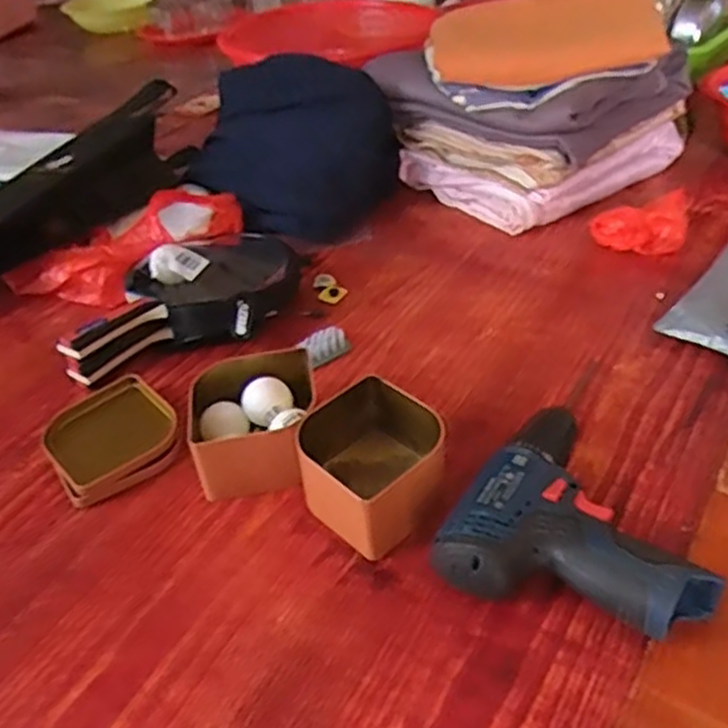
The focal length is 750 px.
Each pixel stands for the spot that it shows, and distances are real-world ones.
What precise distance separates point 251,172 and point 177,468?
445 millimetres

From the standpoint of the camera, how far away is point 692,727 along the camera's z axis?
0.42 m

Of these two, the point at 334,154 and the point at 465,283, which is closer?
the point at 465,283

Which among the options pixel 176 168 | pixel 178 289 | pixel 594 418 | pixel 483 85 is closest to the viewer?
pixel 594 418

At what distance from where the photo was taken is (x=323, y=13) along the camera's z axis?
1.38m

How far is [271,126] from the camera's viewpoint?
37.02 inches

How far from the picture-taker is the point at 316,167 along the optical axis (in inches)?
34.67

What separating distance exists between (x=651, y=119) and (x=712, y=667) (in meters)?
0.67

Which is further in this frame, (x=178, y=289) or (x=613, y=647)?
(x=178, y=289)

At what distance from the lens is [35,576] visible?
1.776 ft

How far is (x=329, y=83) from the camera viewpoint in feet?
3.03

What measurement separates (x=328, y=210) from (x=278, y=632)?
537 millimetres

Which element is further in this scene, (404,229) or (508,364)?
(404,229)

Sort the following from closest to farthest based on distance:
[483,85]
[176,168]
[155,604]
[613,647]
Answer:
[613,647]
[155,604]
[483,85]
[176,168]

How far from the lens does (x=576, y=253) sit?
82.4cm

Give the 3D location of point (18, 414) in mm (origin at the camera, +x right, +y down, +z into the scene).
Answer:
(-311, 46, 678)

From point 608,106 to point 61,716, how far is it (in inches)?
29.50

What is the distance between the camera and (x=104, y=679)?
47.6cm

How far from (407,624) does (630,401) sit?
0.917 feet

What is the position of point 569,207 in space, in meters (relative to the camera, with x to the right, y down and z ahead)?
(0.238, -0.182, 0.875)

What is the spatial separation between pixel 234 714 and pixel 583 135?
0.65 metres

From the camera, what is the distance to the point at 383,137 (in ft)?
2.99

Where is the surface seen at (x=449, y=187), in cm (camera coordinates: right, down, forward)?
(10.5, -21.7, 92.8)
